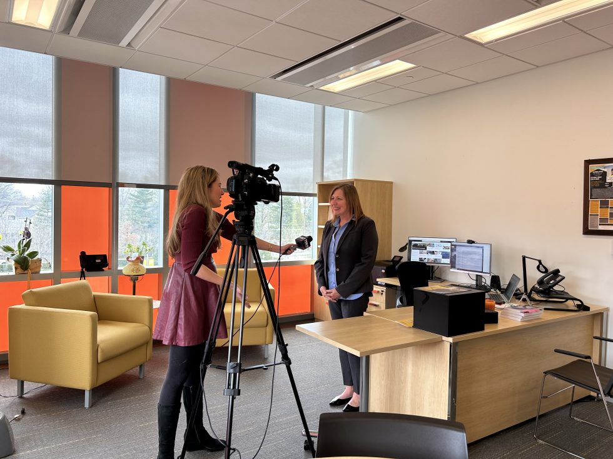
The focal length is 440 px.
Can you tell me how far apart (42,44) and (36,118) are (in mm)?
946

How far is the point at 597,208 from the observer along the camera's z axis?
141 inches

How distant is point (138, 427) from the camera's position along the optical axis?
9.52 ft

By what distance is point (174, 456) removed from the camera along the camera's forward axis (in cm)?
250

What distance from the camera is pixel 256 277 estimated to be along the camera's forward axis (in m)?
4.79

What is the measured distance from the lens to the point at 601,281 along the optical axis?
11.7 ft

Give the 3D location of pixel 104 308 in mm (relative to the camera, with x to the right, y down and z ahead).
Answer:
(-1792, 700, 3924)

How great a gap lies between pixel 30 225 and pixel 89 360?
1.83 m

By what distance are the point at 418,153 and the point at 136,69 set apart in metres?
3.12

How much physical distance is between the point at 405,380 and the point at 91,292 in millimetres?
2821

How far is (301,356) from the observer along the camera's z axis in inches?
174

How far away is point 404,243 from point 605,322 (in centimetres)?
226

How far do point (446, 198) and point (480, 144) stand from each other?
2.18ft

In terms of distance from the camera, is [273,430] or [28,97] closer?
[273,430]

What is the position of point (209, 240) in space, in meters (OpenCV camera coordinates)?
(-0.44, 0.05, 2.03)

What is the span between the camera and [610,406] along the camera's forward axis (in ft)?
11.3

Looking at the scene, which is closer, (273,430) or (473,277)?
(273,430)

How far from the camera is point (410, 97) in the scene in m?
5.05

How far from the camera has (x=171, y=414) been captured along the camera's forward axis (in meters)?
2.21

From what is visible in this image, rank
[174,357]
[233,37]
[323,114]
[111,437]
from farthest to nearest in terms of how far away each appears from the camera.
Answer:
[323,114]
[233,37]
[111,437]
[174,357]

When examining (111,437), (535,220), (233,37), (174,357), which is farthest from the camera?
(535,220)

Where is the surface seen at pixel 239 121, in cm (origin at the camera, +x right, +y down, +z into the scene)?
(-81, -131, 535)

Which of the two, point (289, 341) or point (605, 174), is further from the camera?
point (289, 341)
